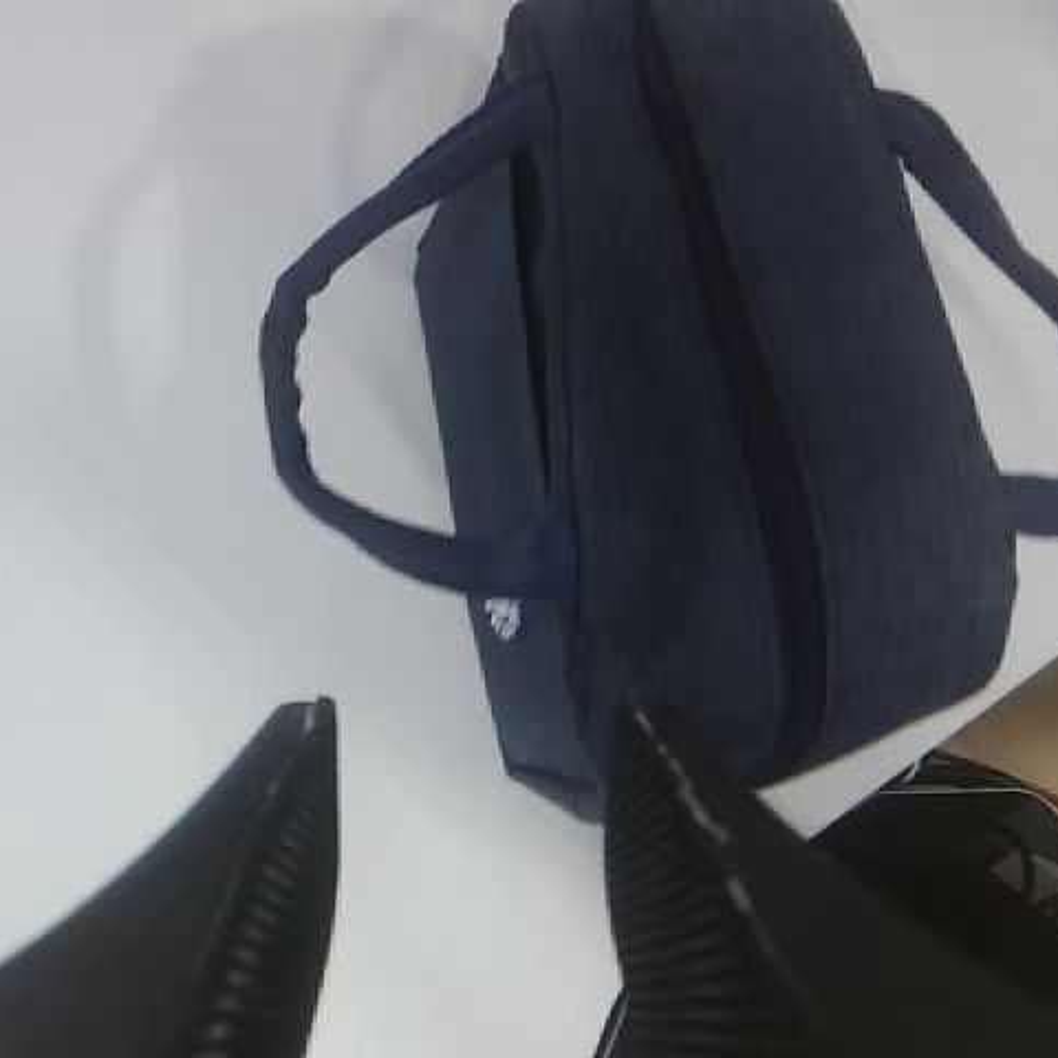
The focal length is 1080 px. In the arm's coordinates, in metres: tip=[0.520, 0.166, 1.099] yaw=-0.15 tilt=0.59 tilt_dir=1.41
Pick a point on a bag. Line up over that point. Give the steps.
Bag: at (737, 512)
Going straight down, the gripper lands at: (459, 759)
Gap right in the picture ~ 0.056 m
Gap up in the picture ~ 0.056 m
Picture right, in the arm's axes = (cos(yaw), sin(yaw)) = (cos(-0.15), sin(-0.15)) = (0.989, -0.149)
Picture up, in the arm's axes = (-sin(yaw), cos(yaw)) = (0.149, 0.989)
Move = gap right * picture right + gap up * picture up = 0.056 * (0.989, -0.149) + 0.056 * (0.149, 0.989) = (0.064, 0.047) m
New position = tip + move = (0.520, 0.166) + (0.064, 0.047) = (0.584, 0.213) m
Distance to move = sqrt(0.064**2 + 0.047**2) = 0.079 m
Lined up already (within 0.02 m)? 0.079 >= 0.02, so no
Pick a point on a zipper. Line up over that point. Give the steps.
Zipper: at (781, 497)
Going straight down, the gripper lands at: (459, 759)
Gap right in the picture ~ 0.064 m
Gap up in the picture ~ 0.058 m
Picture right, in the arm's axes = (cos(yaw), sin(yaw)) = (cos(-0.15), sin(-0.15)) = (0.989, -0.149)
Picture up, in the arm's axes = (-sin(yaw), cos(yaw)) = (0.149, 0.989)
Move = gap right * picture right + gap up * picture up = 0.064 * (0.989, -0.149) + 0.058 * (0.149, 0.989) = (0.072, 0.048) m
New position = tip + move = (0.520, 0.166) + (0.072, 0.048) = (0.592, 0.214) m
Distance to move = sqrt(0.072**2 + 0.048**2) = 0.087 m
Lined up already (within 0.02 m)? 0.087 >= 0.02, so no
